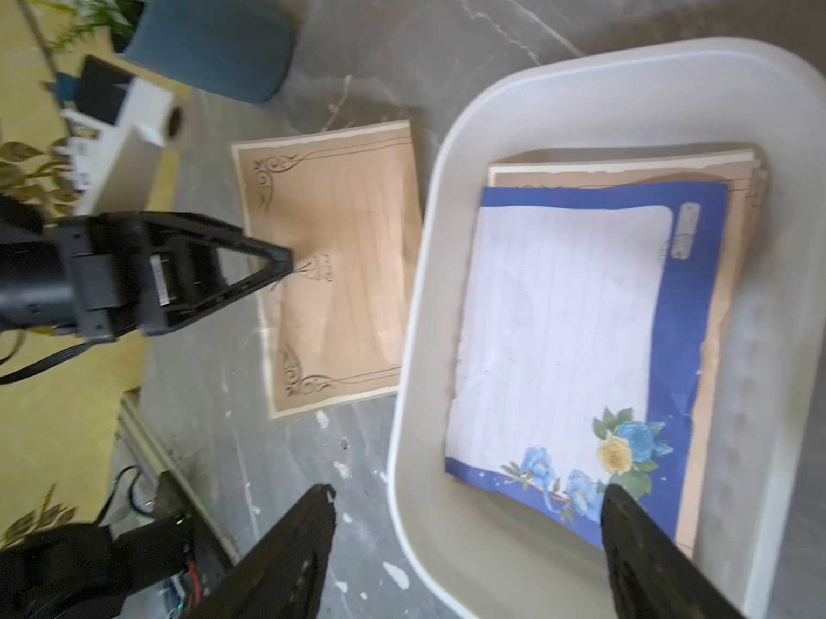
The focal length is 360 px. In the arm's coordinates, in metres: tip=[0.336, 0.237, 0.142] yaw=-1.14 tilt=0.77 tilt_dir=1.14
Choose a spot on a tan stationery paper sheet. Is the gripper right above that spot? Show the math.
Tan stationery paper sheet: at (329, 189)
Going straight down, the gripper lands at: (580, 418)
Gap right in the picture: about -0.174 m
Gap up in the picture: about 0.143 m
Picture right, in the arm's axes = (cos(yaw), sin(yaw)) = (cos(-1.14), sin(-1.14)) = (0.418, -0.909)
Picture up, in the arm's axes = (-sin(yaw), cos(yaw)) = (0.909, 0.418)
Move = gap right * picture right + gap up * picture up = -0.174 * (0.418, -0.909) + 0.143 * (0.909, 0.418) = (0.057, 0.218) m
Target = tip + move = (0.336, 0.237) + (0.057, 0.218) = (0.393, 0.455) m
Length of the move = sqrt(0.057^2 + 0.218^2) = 0.225 m
Lined up (within 0.02 m)? 0.225 >= 0.02, so no
